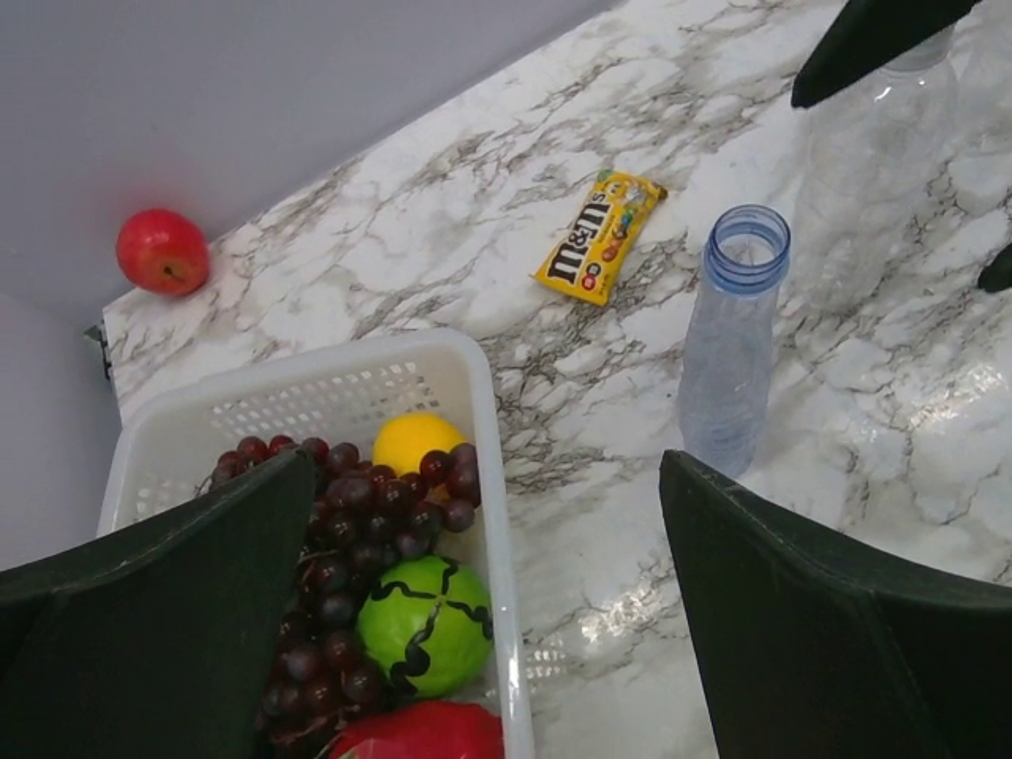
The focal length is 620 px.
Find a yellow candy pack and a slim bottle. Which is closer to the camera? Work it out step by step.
Yellow candy pack: pixel (581, 268), depth ≈ 48.6 cm
Slim bottle: pixel (747, 253), depth ≈ 23.3 cm
Compare the depths: 23.3 < 48.6
Closer to the camera: slim bottle
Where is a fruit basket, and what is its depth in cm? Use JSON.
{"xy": [336, 394], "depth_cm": 42.2}
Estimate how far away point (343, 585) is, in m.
0.350
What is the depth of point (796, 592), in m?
0.078
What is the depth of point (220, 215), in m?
0.629
